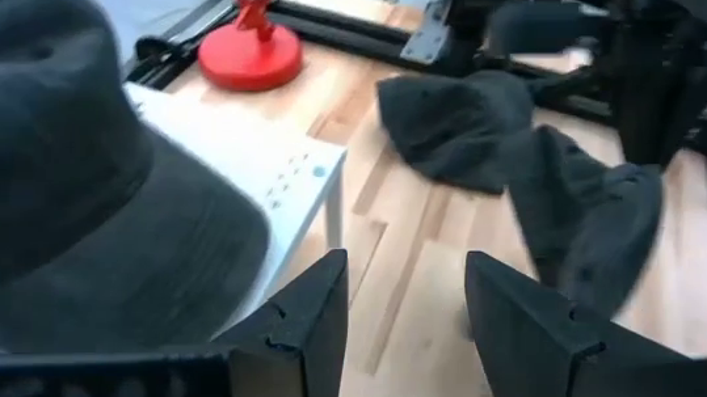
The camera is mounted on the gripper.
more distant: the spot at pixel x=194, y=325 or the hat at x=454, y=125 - The hat at x=454, y=125
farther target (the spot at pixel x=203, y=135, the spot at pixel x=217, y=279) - The spot at pixel x=203, y=135
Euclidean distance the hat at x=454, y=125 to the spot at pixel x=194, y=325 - 39.4 cm
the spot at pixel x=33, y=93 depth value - 17.8 cm
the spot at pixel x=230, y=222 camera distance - 23.7 cm
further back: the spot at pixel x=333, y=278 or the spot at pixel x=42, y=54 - The spot at pixel x=42, y=54
